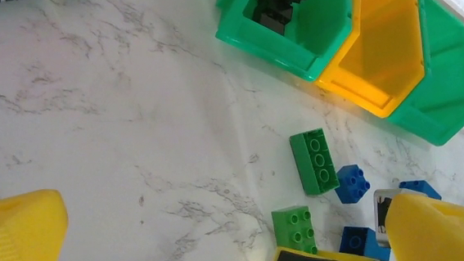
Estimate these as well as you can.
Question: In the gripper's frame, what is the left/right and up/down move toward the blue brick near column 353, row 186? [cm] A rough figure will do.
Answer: The in-plane displacement from the gripper axis to the blue brick near column 353, row 186 amounts to 14 cm to the right and 17 cm down.

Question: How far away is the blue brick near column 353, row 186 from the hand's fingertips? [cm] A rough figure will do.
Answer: The blue brick near column 353, row 186 lies roughly 30 cm from the fingertips.

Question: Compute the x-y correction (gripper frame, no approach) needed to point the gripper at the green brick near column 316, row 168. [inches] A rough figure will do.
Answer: The sideways and vertical offset from the gripper's axis to the green brick near column 316, row 168 is 4 in to the right and 6 in down.

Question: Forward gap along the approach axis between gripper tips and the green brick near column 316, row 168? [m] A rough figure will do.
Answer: The approach-axis offset between the TCP and the green brick near column 316, row 168 is 0.19 m.

